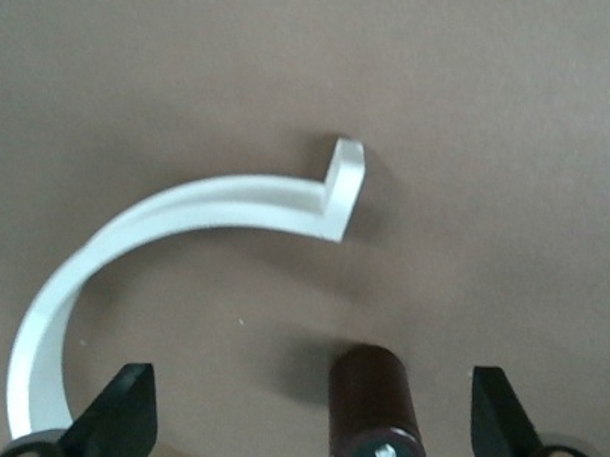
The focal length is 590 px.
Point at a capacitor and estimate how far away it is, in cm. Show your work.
Location: (376, 430)
Edges: (329, 425), (417, 425)
Size in pixels = 417 - 329 = 88 px
Real size ≈ 2.8 cm
Distance from the camera = focal length * real size / size in pixels = 590 * 2.8 / 88 = 18.8 cm
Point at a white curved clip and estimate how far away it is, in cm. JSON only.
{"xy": [171, 229], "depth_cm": 17.2}
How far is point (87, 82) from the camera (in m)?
0.184
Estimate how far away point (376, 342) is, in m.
0.212
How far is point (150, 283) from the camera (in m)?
0.203
